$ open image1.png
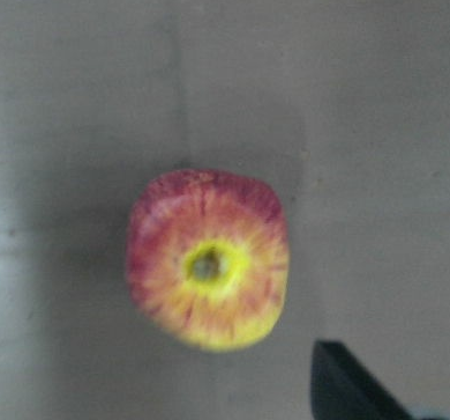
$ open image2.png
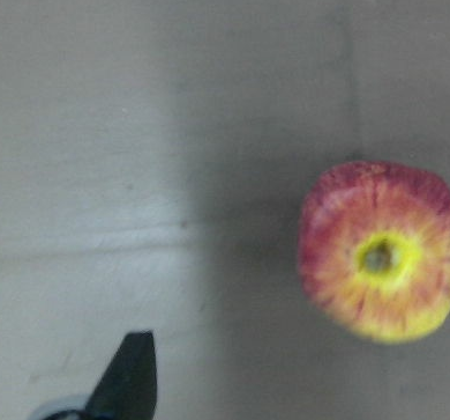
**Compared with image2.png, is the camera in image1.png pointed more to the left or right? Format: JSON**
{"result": "right"}

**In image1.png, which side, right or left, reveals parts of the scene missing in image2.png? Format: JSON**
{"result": "right"}

